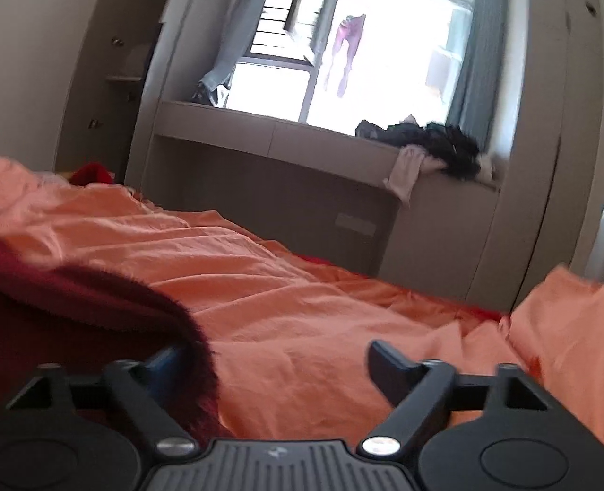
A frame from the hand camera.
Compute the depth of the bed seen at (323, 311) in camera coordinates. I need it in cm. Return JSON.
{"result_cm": 47}
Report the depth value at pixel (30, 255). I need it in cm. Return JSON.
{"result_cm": 36}
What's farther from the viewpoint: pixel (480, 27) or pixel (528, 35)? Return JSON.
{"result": "pixel (480, 27)"}
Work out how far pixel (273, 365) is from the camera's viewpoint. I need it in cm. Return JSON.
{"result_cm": 28}
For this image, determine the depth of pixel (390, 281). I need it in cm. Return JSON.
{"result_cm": 165}
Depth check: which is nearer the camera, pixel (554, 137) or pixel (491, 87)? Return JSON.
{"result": "pixel (554, 137)"}
